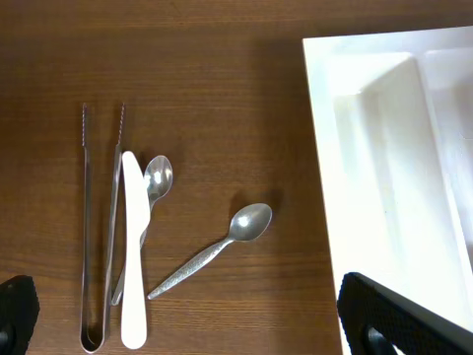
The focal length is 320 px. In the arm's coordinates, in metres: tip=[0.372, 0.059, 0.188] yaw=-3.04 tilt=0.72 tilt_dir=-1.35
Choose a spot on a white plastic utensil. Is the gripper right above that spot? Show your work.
White plastic utensil: pixel (137, 203)
Going straight down, the gripper lands at: (209, 272)
Error right in the image ≈ -0.067 m
Error up in the image ≈ 0.061 m
Image right, in the arm's axes = (cos(yaw), sin(yaw)) = (cos(-3.04), sin(-3.04)) = (-0.995, -0.101)
Image up, in the arm's axes = (-sin(yaw), cos(yaw)) = (0.101, -0.995)
Move = error right × image right + error up × image up = -0.067 × (-0.995, -0.101) + 0.061 × (0.101, -0.995) = (0.073, -0.054) m
Goal = tip + move = (0.372, 0.059) + (0.073, -0.054) = (0.445, 0.005) m
Length of the move = √(0.073² + (-0.054)²) = 0.091 m
Lined up (within 0.02 m)? 0.091 ≥ 0.02, so no
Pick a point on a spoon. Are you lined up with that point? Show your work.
Spoon: pixel (251, 218)
Going straight down, the gripper lands at: (209, 272)
Error right in the image ≈ 0.037 m
Error up in the image ≈ 0.046 m
Image right, in the arm's axes = (cos(yaw), sin(yaw)) = (cos(-3.04), sin(-3.04)) = (-0.995, -0.101)
Image up, in the arm's axes = (-sin(yaw), cos(yaw)) = (0.101, -0.995)
Move = error right × image right + error up × image up = 0.037 × (-0.995, -0.101) + 0.046 × (0.101, -0.995) = (-0.032, -0.050) m
Goal = tip + move = (0.372, 0.059) + (-0.032, -0.050) = (0.340, 0.009) m
Length of the move = √((-0.032)² + (-0.050)²) = 0.059 m
Lined up (within 0.02 m)? 0.059 ≥ 0.02, so no
